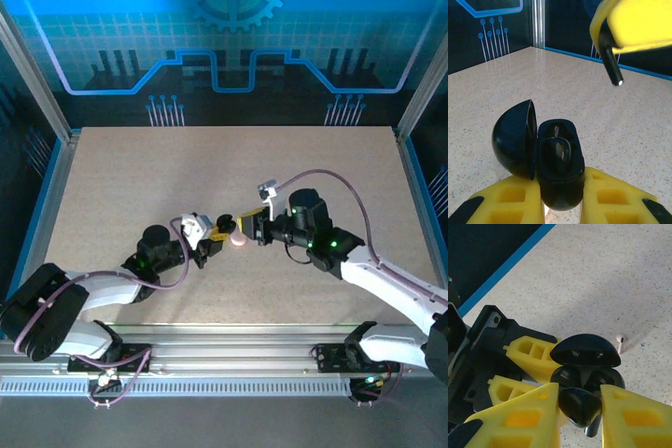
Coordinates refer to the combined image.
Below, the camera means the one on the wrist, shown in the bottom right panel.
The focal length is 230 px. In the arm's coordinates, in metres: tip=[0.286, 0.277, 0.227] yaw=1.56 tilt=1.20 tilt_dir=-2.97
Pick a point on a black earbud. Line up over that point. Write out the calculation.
Black earbud: at (578, 403)
Spot straight below the gripper: (580, 395)
Error right in the image ≈ 0.002 m
Error up in the image ≈ -0.005 m
Image right, in the arm's axes = (cos(yaw), sin(yaw)) = (cos(1.56), sin(1.56)) = (0.011, 1.000)
Image up, in the arm's axes = (-sin(yaw), cos(yaw)) = (-1.000, 0.011)
Move = error right · image right + error up · image up = 0.002 · (0.011, 1.000) + (-0.005) · (-1.000, 0.011) = (0.005, 0.002) m
New position = tip + move = (0.286, 0.277) + (0.005, 0.002) = (0.291, 0.279) m
Distance to move = √(0.005² + 0.002²) = 0.005 m
Lined up before the move (within 0.02 m)? 0.005 < 0.02, so yes
